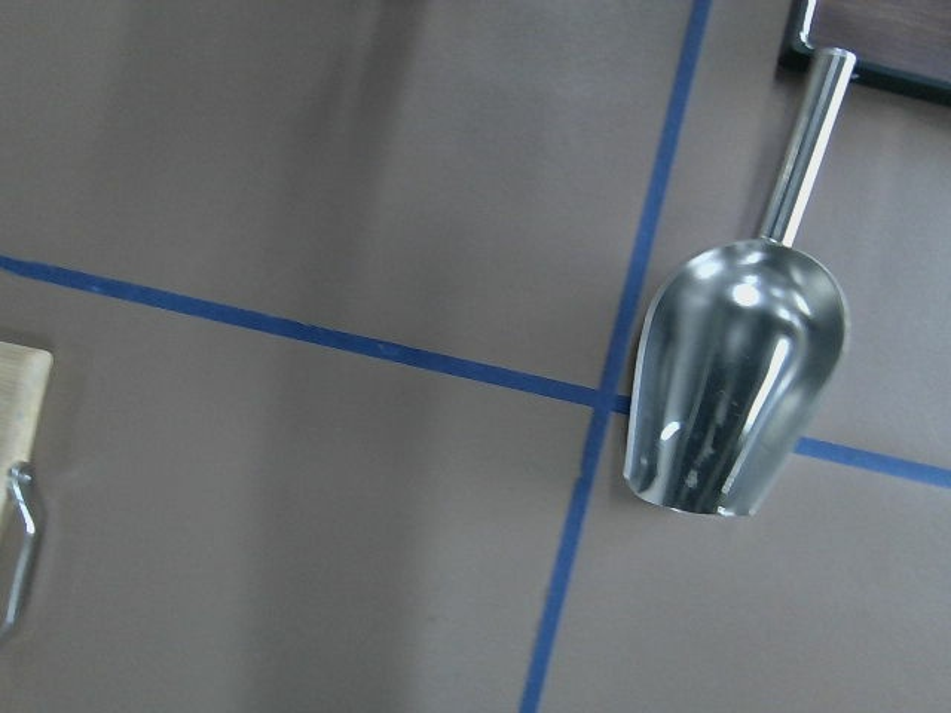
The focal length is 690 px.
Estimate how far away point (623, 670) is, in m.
0.375
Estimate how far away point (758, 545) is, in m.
0.376
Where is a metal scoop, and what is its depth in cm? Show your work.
Pixel: (745, 327)
Edges: (701, 254), (846, 323)
Span in pixels = √((846 − 701)² + (323 − 254)²) = 161 px
True span ≈ 7.8 cm
Distance = focal length × true span / span in pixels = 690 × 7.8 / 161 = 33.4 cm
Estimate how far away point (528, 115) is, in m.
0.380
